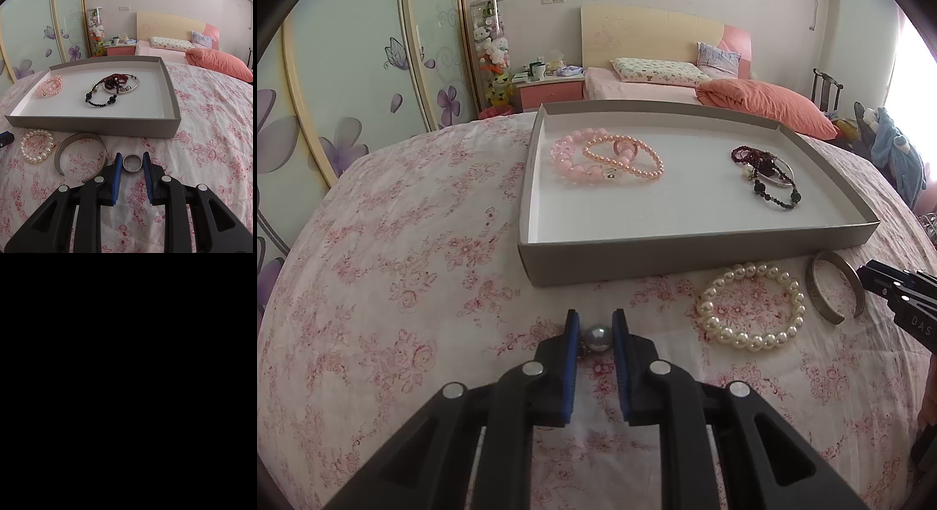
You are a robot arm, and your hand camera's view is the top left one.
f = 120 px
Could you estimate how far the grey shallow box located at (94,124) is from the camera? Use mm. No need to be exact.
Estimated at 133 mm.
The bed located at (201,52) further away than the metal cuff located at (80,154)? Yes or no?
Yes
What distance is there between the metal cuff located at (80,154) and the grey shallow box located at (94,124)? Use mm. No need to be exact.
It's about 40 mm.
